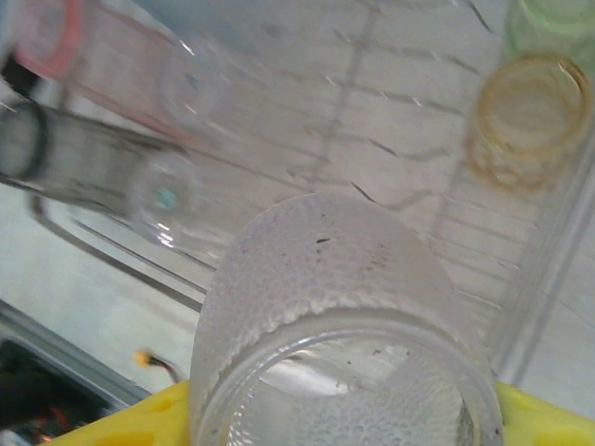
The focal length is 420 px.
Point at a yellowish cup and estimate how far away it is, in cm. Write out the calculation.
Position in the image: (528, 116)
Opposite edges: (478, 100), (580, 141)
Size in the image = √((580 − 478)² + (141 − 100)²) = 110 px
Physical size ≈ 5.4 cm
Distance from the camera = focal length × physical size / size in the image = 420 × 5.4 / 110 = 20.6 cm
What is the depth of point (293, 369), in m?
0.073
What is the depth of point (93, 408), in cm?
46.9
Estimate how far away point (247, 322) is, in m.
0.068
